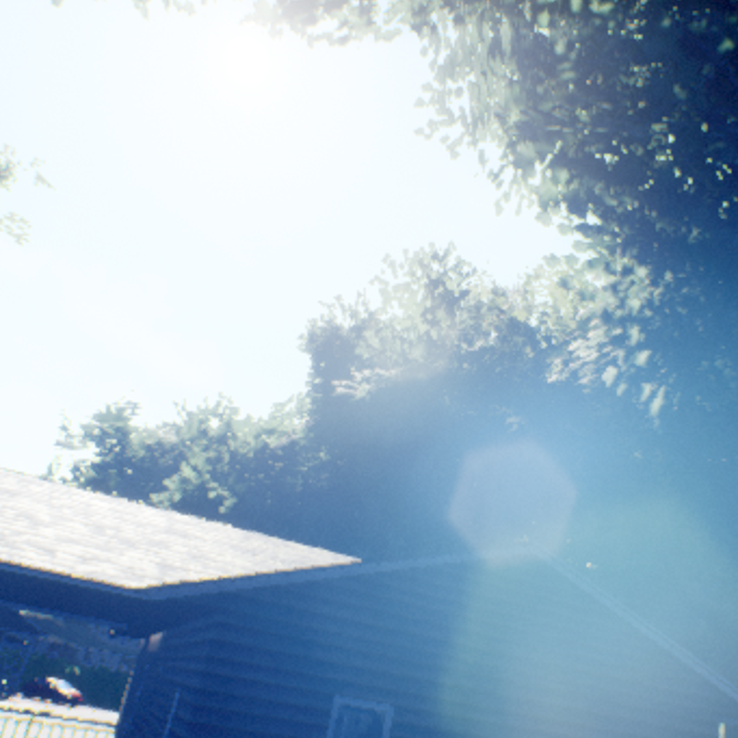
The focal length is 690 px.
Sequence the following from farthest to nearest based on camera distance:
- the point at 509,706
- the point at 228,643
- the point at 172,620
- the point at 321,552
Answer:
1. the point at 321,552
2. the point at 172,620
3. the point at 509,706
4. the point at 228,643

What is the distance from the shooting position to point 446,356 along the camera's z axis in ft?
98.1

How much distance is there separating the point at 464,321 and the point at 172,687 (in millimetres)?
20428

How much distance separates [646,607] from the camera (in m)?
29.3

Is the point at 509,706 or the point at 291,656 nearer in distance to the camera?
the point at 291,656

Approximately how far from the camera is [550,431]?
89.9 feet

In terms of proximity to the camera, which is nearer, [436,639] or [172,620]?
[436,639]

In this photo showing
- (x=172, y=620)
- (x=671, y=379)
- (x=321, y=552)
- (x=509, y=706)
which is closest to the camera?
(x=509, y=706)

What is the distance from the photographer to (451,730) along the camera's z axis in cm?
1128

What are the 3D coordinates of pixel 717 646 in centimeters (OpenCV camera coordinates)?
(1427, 1137, 2612)

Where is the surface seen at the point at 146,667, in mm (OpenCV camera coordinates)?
(-6718, 9289, 21867)

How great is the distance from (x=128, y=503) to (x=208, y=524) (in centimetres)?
173

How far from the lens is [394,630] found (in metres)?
11.6

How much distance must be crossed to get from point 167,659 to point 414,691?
7428mm

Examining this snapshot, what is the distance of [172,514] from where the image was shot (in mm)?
15815

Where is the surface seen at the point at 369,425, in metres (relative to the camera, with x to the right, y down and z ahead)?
(0.15, 2.23, 26.43)

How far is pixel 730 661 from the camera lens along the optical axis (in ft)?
84.0

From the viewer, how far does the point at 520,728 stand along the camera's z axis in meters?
11.7

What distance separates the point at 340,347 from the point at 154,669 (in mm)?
17564

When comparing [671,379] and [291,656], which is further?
[671,379]

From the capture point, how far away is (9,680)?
172ft

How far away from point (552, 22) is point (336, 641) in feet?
41.8

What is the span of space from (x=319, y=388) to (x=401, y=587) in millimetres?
21423
